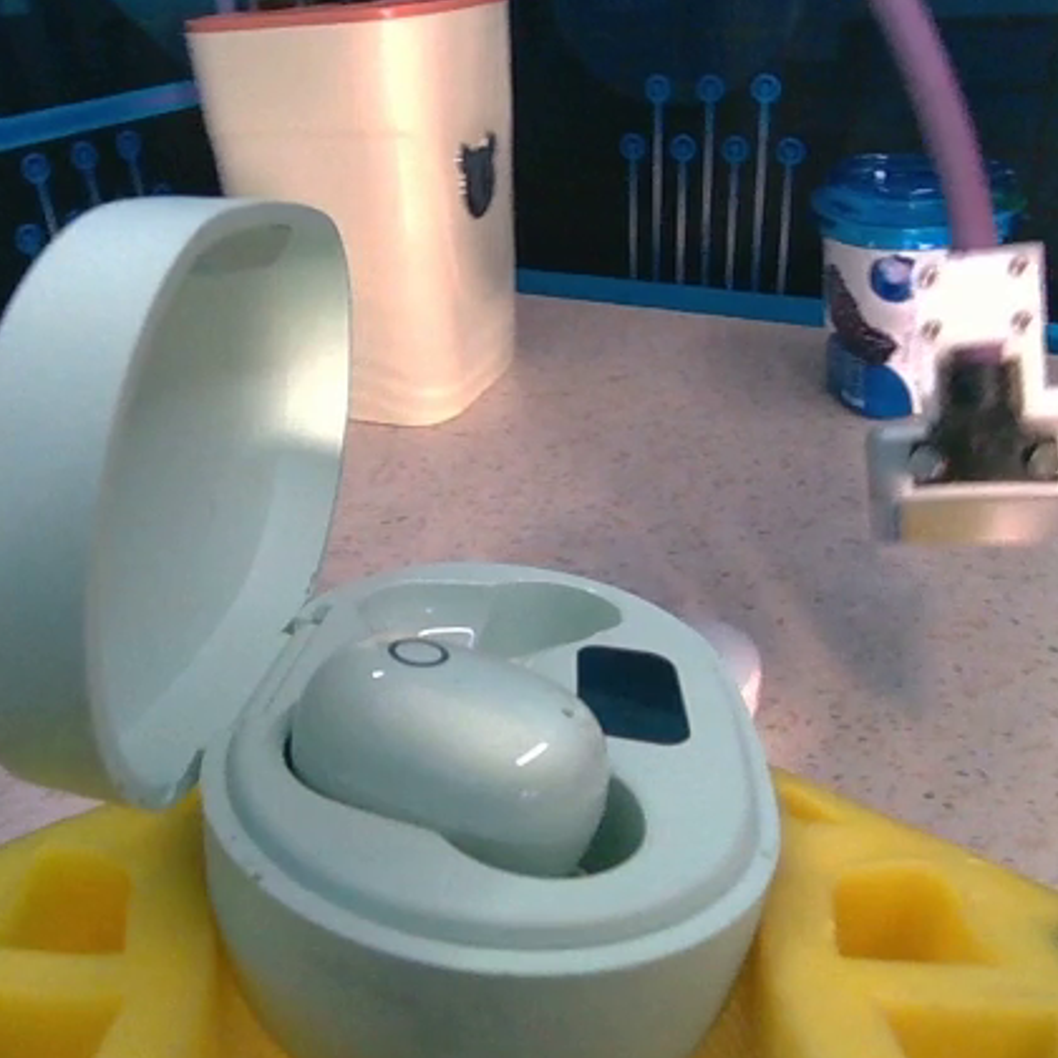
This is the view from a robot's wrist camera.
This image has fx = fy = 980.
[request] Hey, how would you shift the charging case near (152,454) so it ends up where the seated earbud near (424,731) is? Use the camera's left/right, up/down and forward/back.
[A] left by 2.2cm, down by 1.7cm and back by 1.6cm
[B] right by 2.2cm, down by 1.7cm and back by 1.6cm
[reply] [B]
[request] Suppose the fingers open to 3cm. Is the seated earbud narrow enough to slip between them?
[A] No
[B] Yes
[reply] [B]
